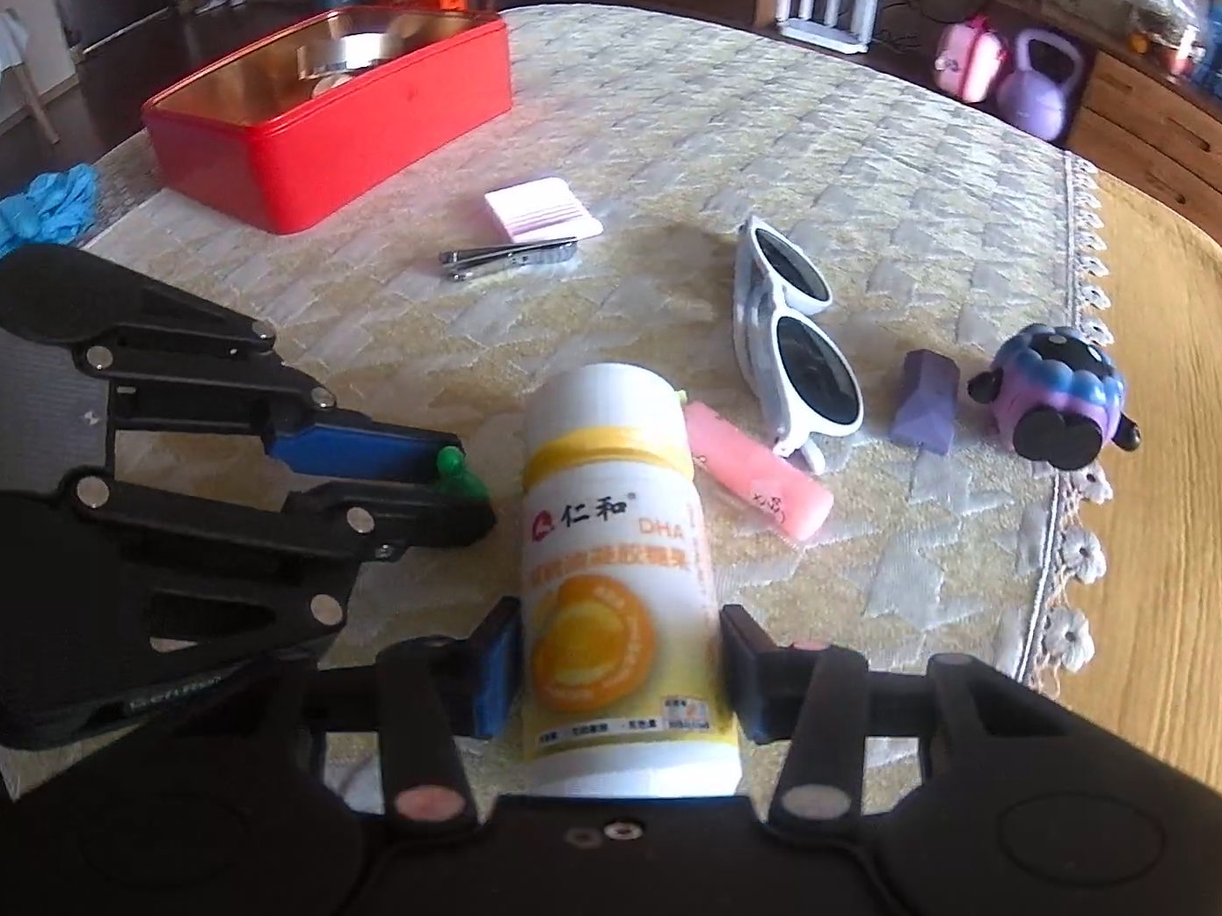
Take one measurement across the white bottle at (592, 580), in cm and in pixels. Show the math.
Actual span: about 3.7 cm
Endpoints: (523, 581), (712, 580)
Span in pixels = sqrt((712 - 523)^2 + (581 - 580)^2) = 189 px
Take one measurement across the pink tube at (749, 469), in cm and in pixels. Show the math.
Actual span: about 1.6 cm
Endpoints: (733, 493), (766, 448)
Span in pixels = sqrt((766 - 733)^2 + (493 - 448)^2) = 56 px
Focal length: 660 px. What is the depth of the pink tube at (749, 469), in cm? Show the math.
Depth = focal length * actual span / span in pixels = 660 * 1.6 / 56 = 18.9 cm
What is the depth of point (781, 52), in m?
0.441
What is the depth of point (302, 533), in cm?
12.2
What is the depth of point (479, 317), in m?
0.239
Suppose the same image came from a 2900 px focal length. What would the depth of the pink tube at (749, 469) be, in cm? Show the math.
Depth = focal length * actual span / span in pixels = 2900 * 1.6 / 56 = 82.9 cm
